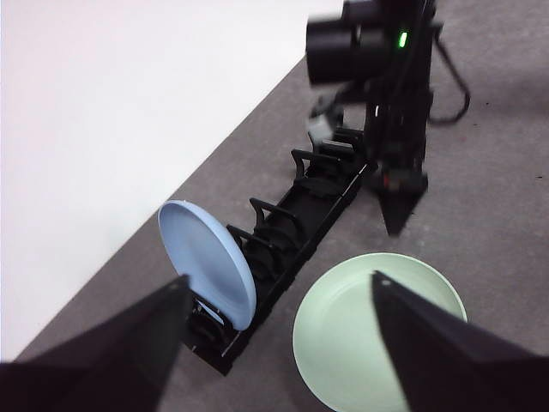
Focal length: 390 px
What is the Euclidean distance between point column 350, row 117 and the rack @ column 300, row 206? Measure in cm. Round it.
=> Approximately 24 cm.
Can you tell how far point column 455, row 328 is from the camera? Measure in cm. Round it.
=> Its depth is about 9 cm.
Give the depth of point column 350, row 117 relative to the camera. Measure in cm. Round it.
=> Maybe 78 cm.
